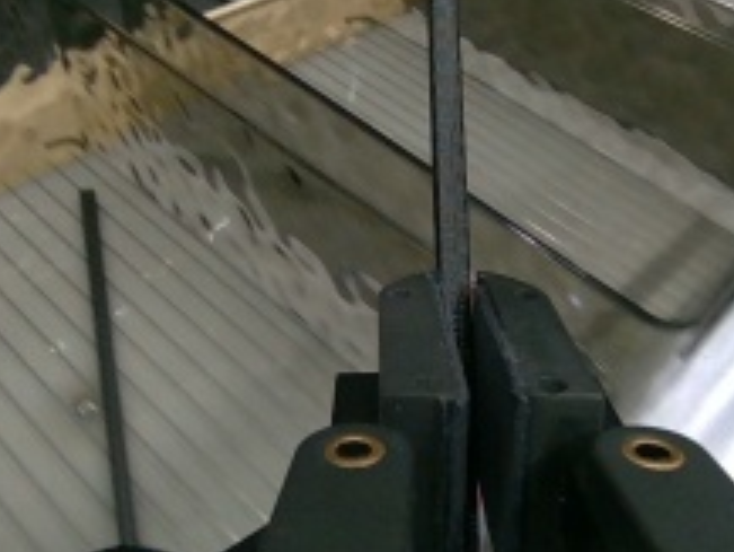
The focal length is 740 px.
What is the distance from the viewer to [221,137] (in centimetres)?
24.3

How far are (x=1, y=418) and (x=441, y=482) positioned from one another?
20.4 cm

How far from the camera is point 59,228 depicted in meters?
0.294

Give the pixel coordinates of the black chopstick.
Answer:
(448,86)

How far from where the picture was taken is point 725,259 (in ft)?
1.018

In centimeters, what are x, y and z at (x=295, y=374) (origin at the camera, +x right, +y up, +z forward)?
(-2.4, -3.4, 25.5)

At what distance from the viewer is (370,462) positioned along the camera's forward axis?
0.068 m

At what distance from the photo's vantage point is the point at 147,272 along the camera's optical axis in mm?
280

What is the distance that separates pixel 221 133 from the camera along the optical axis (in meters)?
0.242

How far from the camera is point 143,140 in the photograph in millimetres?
285

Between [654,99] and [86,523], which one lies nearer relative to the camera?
[86,523]

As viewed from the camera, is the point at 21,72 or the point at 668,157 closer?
the point at 21,72

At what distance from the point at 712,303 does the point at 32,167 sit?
267 millimetres

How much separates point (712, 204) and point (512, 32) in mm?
128

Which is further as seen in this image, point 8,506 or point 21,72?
point 21,72

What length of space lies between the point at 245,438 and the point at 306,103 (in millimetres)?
111

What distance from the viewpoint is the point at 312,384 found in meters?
0.253

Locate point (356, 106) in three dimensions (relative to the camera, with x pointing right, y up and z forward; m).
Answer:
(-0.005, 0.084, 0.366)
